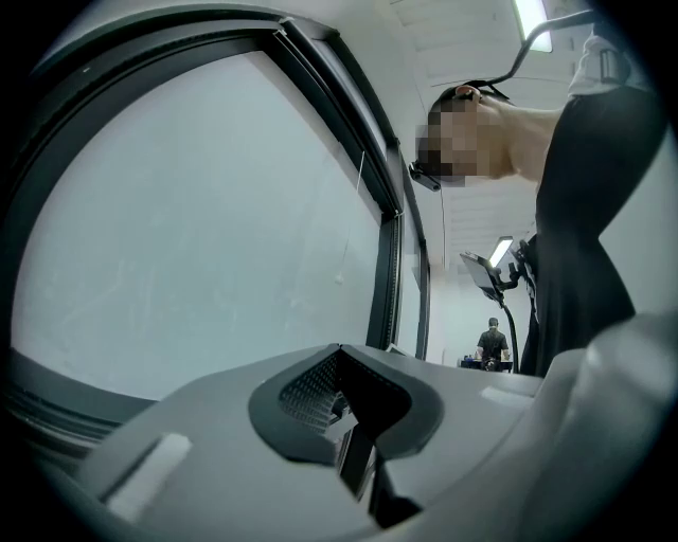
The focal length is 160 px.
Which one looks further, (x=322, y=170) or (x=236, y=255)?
(x=322, y=170)

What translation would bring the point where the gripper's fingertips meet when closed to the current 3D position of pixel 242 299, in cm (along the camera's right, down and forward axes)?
(-16.5, -0.6, 12.6)

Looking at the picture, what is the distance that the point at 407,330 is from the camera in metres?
1.339

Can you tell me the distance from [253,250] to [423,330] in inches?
96.31

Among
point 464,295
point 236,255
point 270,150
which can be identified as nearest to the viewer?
point 236,255

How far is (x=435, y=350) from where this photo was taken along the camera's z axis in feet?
8.223

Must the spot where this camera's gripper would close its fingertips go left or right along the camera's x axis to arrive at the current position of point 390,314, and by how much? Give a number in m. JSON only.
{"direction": "right", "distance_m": 0.201}

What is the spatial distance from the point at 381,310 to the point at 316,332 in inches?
13.51

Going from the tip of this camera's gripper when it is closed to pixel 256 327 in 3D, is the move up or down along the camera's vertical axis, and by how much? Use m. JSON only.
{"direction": "down", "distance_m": 0.047}

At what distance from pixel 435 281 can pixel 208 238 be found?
347.7cm

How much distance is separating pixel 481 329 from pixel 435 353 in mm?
1035

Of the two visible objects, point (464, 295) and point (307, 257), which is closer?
point (307, 257)

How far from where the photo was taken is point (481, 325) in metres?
2.387

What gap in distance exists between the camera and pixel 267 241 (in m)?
0.282

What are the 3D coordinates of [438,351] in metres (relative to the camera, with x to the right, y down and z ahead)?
(1.839, 1.517, 2.494)

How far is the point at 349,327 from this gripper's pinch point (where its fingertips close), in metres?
0.414

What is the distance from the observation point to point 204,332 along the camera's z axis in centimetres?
18.0

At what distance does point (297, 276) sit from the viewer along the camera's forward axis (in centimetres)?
33.8

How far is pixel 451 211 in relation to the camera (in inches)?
71.01

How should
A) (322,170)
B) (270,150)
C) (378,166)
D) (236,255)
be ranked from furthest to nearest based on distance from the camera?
(378,166)
(322,170)
(270,150)
(236,255)

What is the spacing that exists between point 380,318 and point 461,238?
2.554 m

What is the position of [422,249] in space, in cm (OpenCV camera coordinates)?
(141.7, -35.7, 252.2)

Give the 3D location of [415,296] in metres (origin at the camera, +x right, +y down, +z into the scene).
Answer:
(0.939, 0.326, 1.823)

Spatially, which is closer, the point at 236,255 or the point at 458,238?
the point at 236,255

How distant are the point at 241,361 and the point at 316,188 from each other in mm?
421

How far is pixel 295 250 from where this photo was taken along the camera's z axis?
337 millimetres

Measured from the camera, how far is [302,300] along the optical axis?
0.348m
